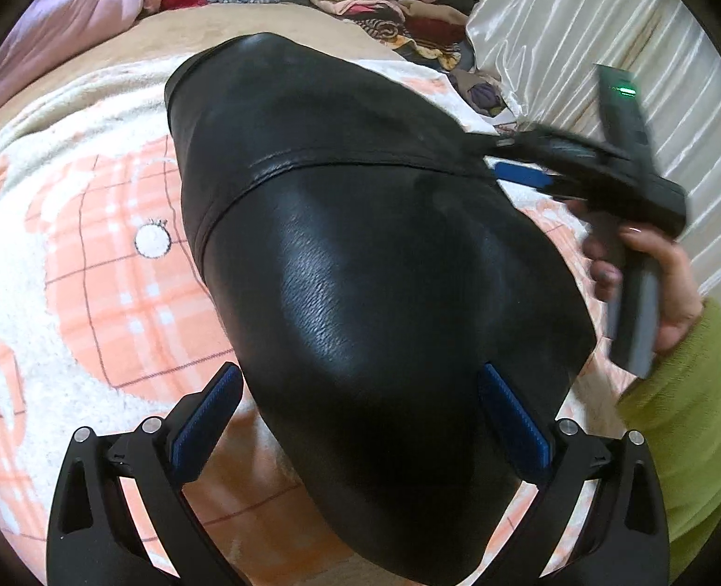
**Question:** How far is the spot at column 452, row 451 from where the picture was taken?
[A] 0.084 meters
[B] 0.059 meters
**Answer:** [A] 0.084 meters

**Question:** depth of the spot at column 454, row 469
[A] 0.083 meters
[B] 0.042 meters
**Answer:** [A] 0.083 meters

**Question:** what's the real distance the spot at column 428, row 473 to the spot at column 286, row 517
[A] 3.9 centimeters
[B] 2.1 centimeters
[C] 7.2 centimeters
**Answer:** [C] 7.2 centimeters

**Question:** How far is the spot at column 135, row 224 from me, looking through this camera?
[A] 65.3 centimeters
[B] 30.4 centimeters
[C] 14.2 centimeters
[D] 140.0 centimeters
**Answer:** [C] 14.2 centimeters

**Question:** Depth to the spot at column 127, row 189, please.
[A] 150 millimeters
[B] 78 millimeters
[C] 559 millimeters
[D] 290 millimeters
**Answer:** [A] 150 millimeters

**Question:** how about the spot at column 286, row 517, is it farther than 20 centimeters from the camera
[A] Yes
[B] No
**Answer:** [B] No

